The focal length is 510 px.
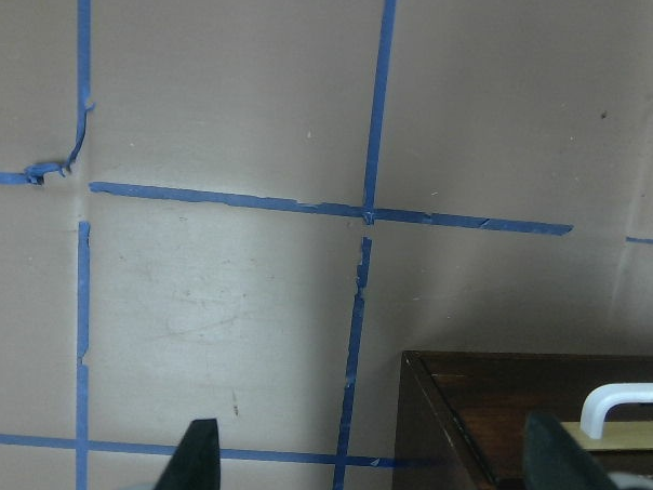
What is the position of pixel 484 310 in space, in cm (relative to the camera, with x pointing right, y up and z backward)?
(14.7, -6.1, -46.8)

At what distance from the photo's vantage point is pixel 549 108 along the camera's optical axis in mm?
435

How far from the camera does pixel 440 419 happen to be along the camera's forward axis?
34.9cm

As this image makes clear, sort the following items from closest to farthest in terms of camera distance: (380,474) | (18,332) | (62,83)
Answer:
(62,83) → (18,332) → (380,474)

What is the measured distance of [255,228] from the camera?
449 mm

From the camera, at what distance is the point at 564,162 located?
0.444 metres

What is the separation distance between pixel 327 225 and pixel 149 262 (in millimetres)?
160

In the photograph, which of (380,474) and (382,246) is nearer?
(382,246)

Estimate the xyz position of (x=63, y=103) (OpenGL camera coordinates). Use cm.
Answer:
(-21.7, 11.7, -42.2)

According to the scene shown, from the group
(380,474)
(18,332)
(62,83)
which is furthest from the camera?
(380,474)

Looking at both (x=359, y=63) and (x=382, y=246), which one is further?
(x=382, y=246)

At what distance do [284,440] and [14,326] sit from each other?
267 mm

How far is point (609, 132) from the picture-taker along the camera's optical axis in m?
0.440

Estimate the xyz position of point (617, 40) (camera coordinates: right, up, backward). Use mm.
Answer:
(247, 173, -425)

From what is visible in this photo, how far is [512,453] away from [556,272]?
0.689ft

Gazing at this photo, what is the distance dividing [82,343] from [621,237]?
0.500 metres

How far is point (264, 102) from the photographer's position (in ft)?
1.403

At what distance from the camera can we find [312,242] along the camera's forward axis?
17.82 inches

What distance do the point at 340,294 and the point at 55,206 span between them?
258 millimetres

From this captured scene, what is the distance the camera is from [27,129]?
425 mm

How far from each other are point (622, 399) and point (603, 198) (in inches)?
7.22

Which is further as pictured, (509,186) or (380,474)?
(380,474)

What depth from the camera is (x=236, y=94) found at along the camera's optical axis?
426 mm
